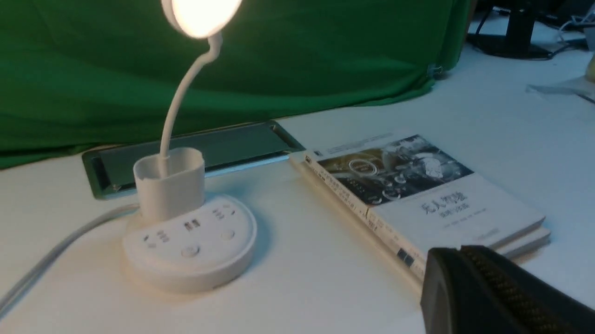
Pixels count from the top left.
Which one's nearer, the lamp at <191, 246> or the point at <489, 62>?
the lamp at <191, 246>
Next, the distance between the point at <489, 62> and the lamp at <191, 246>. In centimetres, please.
80.4cm
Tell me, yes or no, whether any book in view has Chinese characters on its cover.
Yes, a book lying on the table has Chinese characters on its cover.
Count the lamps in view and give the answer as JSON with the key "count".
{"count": 1}
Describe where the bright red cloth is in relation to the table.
The cloth is green, not red, and it hangs along the back edge of the table.
